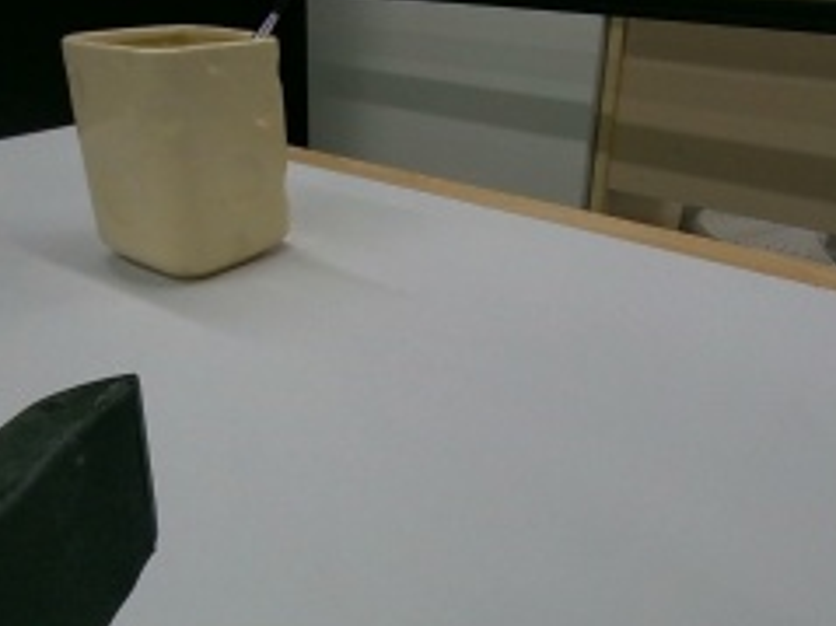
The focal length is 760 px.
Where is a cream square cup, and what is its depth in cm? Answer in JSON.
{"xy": [173, 85], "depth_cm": 33.1}
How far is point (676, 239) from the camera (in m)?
0.498
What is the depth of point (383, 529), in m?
0.226
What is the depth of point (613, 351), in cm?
32.8
